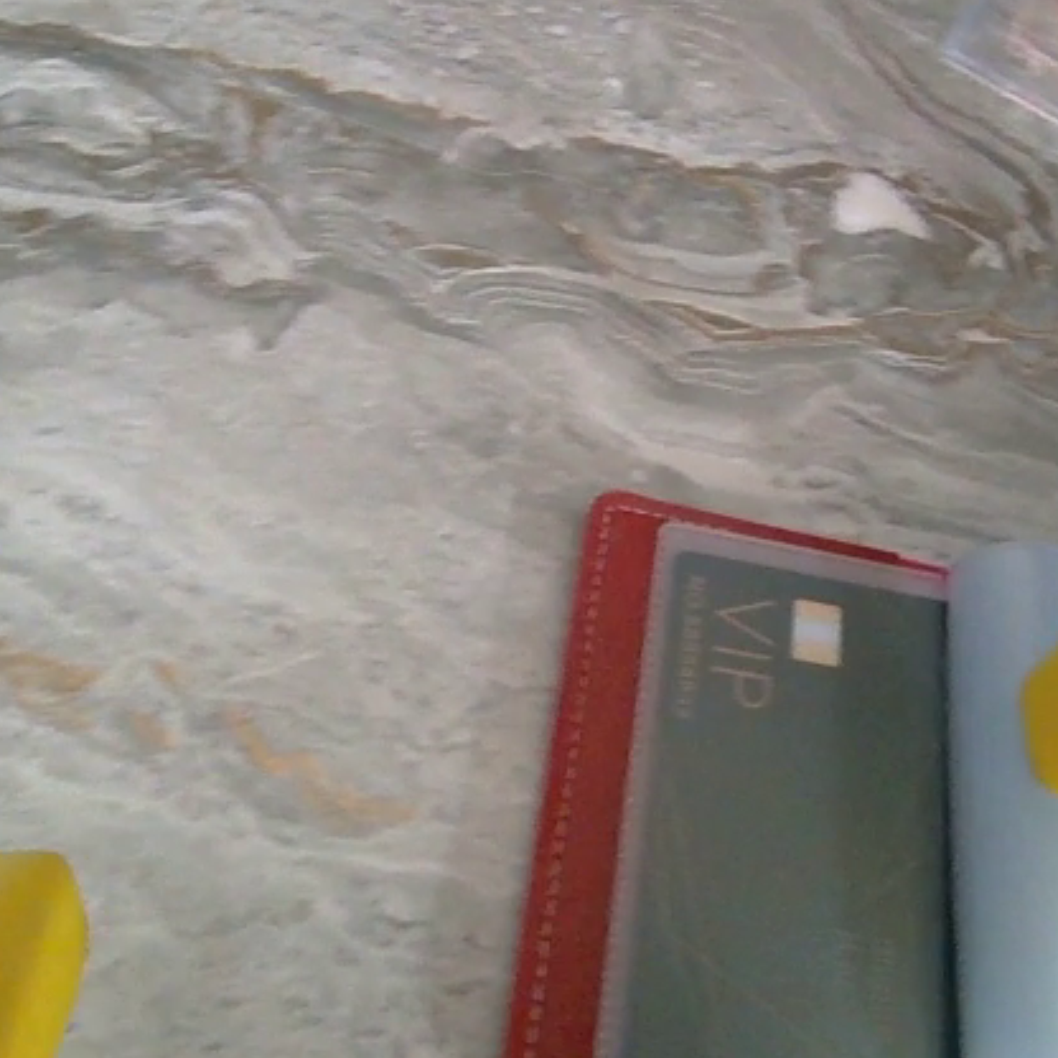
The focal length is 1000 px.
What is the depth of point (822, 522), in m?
0.189
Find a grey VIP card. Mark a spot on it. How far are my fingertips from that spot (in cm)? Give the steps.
Where the fingertips would meet: pixel (578, 911), depth ≈ 9.3 cm
Grey VIP card: pixel (774, 980), depth ≈ 15.3 cm
Ahead = object depth − fingertip depth = 15.3 − 9.3 = 6.0 cm
Right of the fingertips ≈ 3.1 cm
Down from the fingertips ≈ 3.3 cm
Straight-line distance = √(ahead² + right² + down²) = √(6.0² + 3.1² + 3.3²) = 7.5 cm
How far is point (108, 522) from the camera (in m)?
0.168
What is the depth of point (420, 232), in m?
0.200
